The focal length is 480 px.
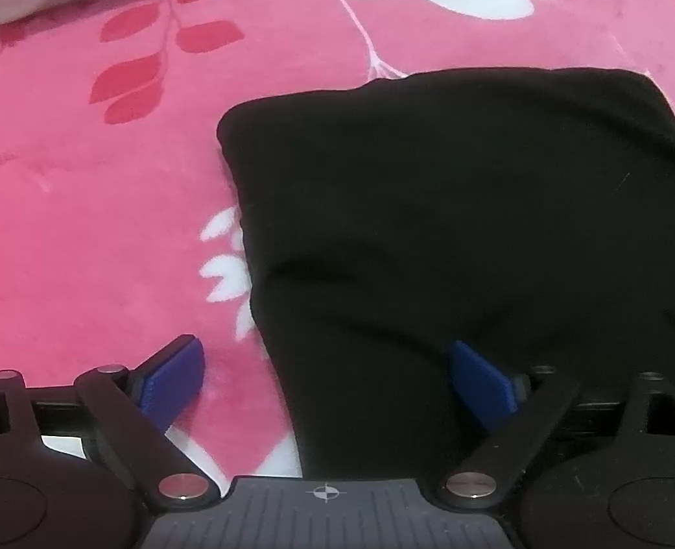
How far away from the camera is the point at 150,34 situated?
0.981ft

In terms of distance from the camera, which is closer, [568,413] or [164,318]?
[568,413]

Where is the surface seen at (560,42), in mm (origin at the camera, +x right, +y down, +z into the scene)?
(163, -164, 298)

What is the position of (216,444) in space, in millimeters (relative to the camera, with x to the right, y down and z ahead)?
(-37, 53, 141)

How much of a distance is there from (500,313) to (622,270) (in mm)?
57

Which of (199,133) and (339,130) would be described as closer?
(339,130)

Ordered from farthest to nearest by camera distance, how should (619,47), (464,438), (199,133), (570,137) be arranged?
1. (619,47)
2. (199,133)
3. (570,137)
4. (464,438)

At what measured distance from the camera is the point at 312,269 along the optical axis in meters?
0.164

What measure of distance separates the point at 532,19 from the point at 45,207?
0.355m

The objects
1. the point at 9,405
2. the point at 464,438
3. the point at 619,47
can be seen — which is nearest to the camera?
the point at 9,405

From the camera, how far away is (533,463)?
0.070 metres

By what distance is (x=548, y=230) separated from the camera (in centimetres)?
17.4

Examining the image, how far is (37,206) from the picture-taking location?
198mm

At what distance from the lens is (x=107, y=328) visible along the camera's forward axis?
0.164 meters

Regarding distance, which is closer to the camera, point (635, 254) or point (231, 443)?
point (231, 443)

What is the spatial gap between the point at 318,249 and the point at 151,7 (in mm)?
291

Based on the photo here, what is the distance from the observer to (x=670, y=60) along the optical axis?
0.302m

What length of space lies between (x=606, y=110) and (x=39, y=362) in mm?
273

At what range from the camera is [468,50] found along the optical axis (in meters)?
0.282

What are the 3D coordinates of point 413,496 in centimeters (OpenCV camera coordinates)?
(1.1, 3.1, 6.3)

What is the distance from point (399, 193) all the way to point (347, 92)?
68 millimetres

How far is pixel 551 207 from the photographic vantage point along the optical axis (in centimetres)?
17.9

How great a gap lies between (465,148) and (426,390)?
0.347 ft
